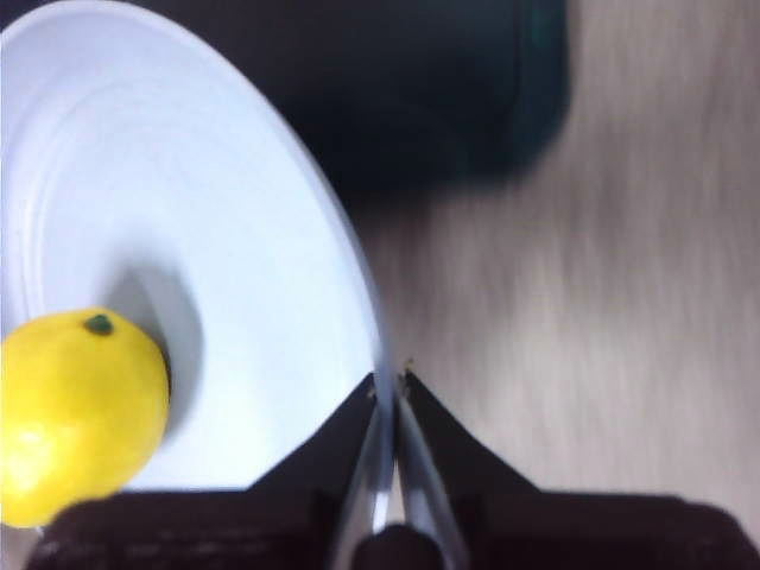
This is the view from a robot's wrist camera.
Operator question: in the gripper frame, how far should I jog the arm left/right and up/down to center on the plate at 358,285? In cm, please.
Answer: left: 0.9 centimeters, up: 2.2 centimeters
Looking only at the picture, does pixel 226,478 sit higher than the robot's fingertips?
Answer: no
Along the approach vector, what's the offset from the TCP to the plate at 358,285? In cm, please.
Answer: 2.3 centimeters
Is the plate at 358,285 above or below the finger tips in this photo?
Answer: above
